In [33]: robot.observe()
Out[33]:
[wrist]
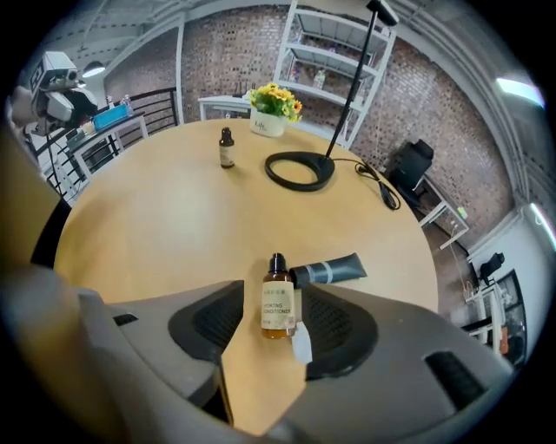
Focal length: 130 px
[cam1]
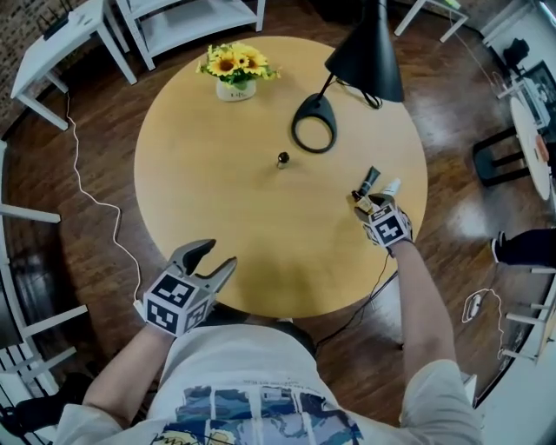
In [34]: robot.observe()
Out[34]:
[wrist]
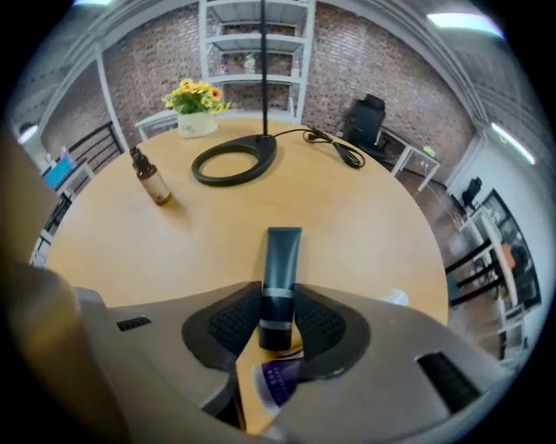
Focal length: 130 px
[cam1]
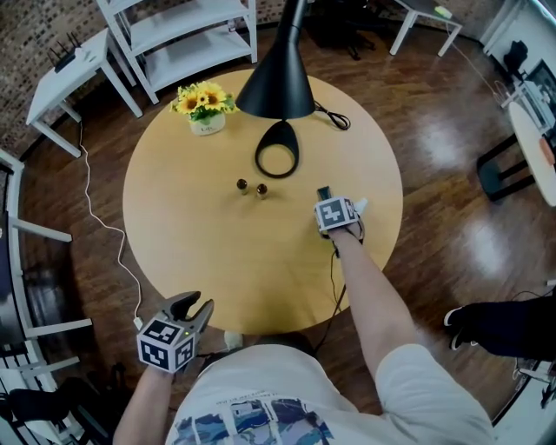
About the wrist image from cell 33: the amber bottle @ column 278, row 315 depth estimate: 96 mm
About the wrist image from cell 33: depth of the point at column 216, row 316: 59 mm
